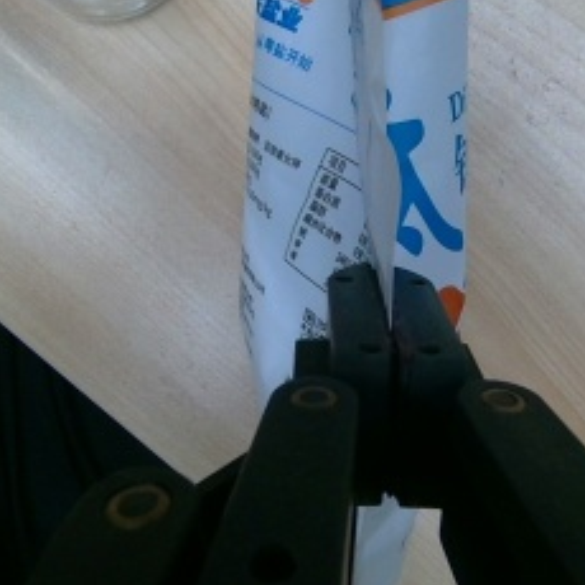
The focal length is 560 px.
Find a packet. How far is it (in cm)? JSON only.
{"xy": [347, 222], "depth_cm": 14.6}
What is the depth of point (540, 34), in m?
0.212
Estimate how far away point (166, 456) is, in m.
0.239
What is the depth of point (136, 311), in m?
0.228
